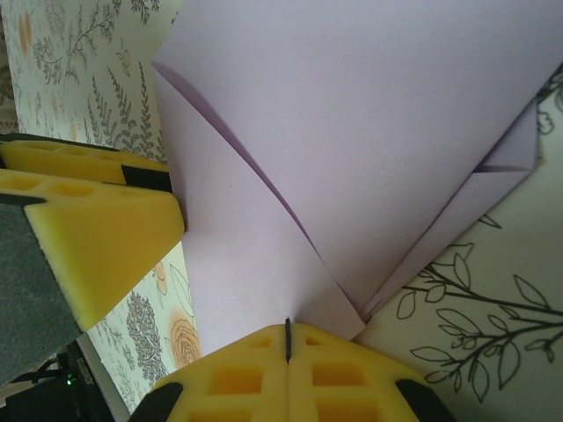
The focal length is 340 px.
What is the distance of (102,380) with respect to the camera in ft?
1.016

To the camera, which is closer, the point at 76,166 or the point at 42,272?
the point at 42,272

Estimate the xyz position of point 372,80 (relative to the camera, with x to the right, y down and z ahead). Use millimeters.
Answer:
(17, -25, 67)

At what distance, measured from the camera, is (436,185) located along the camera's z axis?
0.199 ft

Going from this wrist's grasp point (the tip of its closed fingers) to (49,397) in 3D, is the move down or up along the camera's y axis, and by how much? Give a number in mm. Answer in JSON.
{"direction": "down", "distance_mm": 144}

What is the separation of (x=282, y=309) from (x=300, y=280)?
0.012m

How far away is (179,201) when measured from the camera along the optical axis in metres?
0.122

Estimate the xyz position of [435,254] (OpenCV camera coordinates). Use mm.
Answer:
(28, 8, 63)

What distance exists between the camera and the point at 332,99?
0.243 feet

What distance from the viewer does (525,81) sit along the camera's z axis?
0.162ft

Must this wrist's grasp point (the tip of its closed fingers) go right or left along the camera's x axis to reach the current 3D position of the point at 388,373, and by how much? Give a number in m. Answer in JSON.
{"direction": "right", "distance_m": 0.019}

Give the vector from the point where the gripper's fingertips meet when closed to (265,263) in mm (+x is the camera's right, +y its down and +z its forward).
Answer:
(-7, -21, 4)

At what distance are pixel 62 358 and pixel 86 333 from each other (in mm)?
52

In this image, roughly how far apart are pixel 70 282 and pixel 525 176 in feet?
0.313

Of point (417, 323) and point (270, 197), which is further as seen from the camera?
point (270, 197)

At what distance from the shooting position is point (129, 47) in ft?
0.504

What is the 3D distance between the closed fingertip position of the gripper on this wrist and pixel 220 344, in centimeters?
3.8

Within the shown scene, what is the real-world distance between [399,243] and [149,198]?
6.9cm

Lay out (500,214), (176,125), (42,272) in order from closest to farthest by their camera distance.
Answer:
1. (500,214)
2. (42,272)
3. (176,125)

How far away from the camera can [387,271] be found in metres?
0.071

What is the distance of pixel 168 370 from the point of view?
17.8cm

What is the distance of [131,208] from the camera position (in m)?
0.092

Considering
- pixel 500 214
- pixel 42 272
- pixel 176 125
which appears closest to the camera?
pixel 500 214

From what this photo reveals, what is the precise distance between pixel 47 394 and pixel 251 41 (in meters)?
0.392

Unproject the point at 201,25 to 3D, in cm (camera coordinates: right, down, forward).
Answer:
(-2.5, -5.6, 10.3)

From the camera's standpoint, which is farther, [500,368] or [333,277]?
[333,277]
